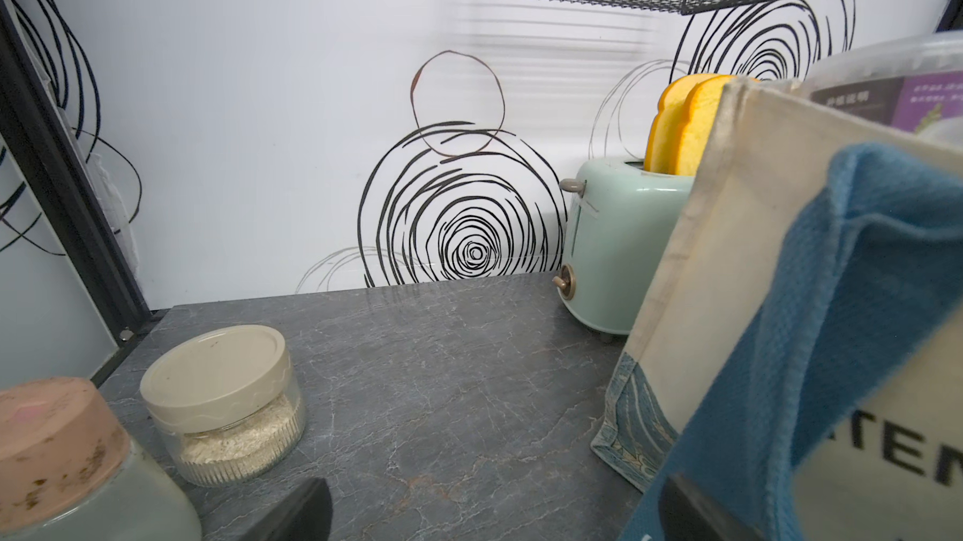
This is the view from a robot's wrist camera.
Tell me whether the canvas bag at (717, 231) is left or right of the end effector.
Right, that's it.

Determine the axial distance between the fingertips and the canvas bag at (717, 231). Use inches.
3.9 inches or so.

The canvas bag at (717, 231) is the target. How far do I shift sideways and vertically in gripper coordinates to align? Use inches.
Move 4.1 inches right and 1.4 inches up.

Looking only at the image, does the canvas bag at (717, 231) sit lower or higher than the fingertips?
In the image, the canvas bag at (717, 231) appears higher than the fingertips.

